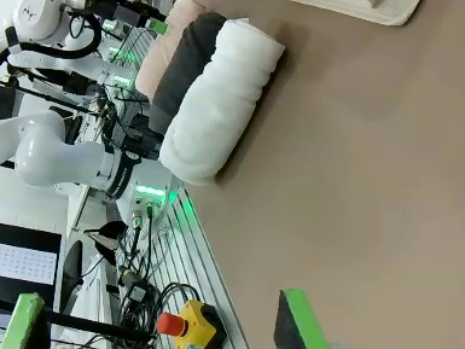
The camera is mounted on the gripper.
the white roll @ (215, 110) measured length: 20.6 centimeters
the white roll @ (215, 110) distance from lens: 51.1 centimeters
